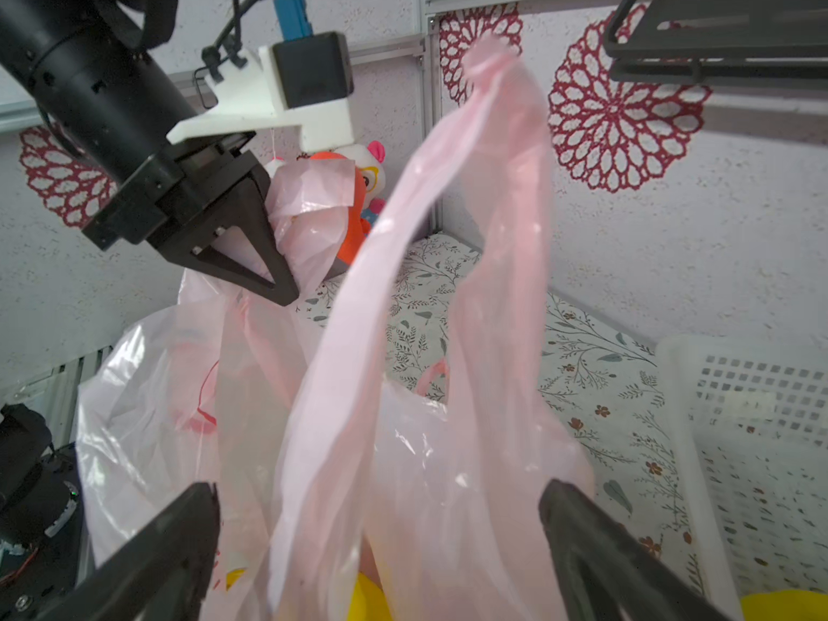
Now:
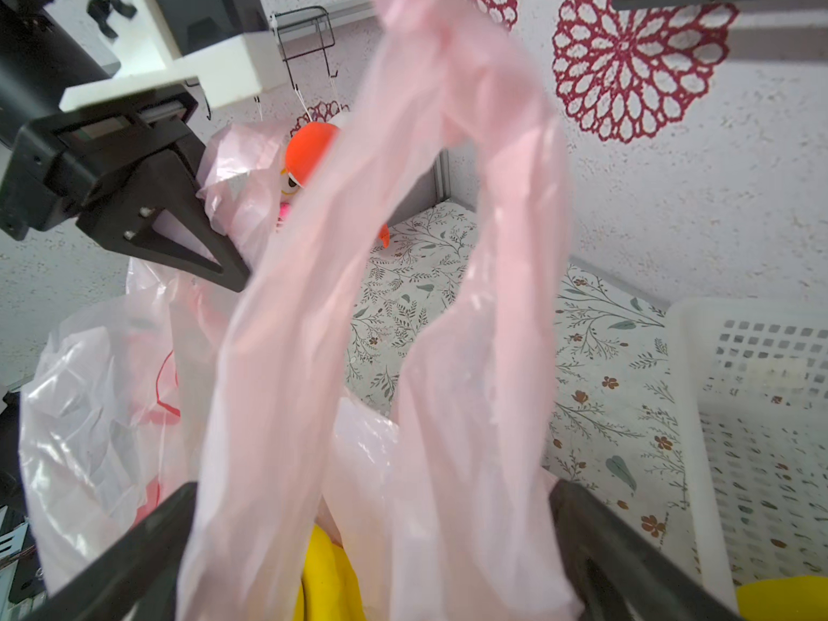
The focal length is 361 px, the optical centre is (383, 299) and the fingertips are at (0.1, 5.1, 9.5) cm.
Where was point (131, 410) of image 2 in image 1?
[175, 416]
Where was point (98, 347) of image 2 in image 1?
[157, 352]
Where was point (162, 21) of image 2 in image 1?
[279, 79]
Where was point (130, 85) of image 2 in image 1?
[239, 125]
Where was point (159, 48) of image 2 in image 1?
[273, 100]
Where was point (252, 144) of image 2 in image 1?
[332, 182]
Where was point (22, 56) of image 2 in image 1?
[131, 87]
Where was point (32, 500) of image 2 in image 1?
[89, 495]
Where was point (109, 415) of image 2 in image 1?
[159, 418]
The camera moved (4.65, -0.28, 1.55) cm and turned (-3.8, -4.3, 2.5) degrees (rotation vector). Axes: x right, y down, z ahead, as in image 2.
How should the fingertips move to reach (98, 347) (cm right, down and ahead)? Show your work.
Same point in image 1: (157, 352)
Lens distortion: small
Corrected for the turn = (157, 352) rotated by (3.8, 4.3, -2.5) degrees = (197, 335)
Parallax in x = 197 - 98 = 99 px
Pixels from centre = 197 - 383 = -186 px
Depth = (focal length · move right - pixels from centre · move ahead) / parallax = (361 · 4.65 - (-186) · 1.55) / 99 = (1678.65 - (-288.3)) / 99 = 1966.95 / 99 = 19.9 cm
Right of the camera ≈ -15.7 cm
Down from the camera ≈ 2.4 cm
From the fingertips = (right, down, depth) - fingertips = (-15.7, 2.4, 19.9) - (0.1, 5.1, 9.5) = (-15.8, -2.7, 10.4) cm
Would the fingertips close on that exact spot? no
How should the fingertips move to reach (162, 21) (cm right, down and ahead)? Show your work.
Same point in image 1: (279, 79)
Lens distortion: small
Corrected for the turn = (279, 79) rotated by (3.8, 4.3, -2.5) degrees = (294, 54)
Parallax in x = 294 - 162 = 132 px
Pixels from centre = 294 - 383 = -89 px
Depth = (focal length · move right - pixels from centre · move ahead) / parallax = (361 · 4.65 - (-89) · 1.55) / 132 = (1678.65 - (-137.95)) / 132 = 1816.6 / 132 = 13.8 cm
Right of the camera ≈ -8.5 cm
Down from the camera ≈ -9.9 cm
From the fingertips = (right, down, depth) - fingertips = (-8.5, -9.9, 13.8) - (0.1, 5.1, 9.5) = (-8.6, -15.0, 4.3) cm
Would the fingertips close on that exact spot? no
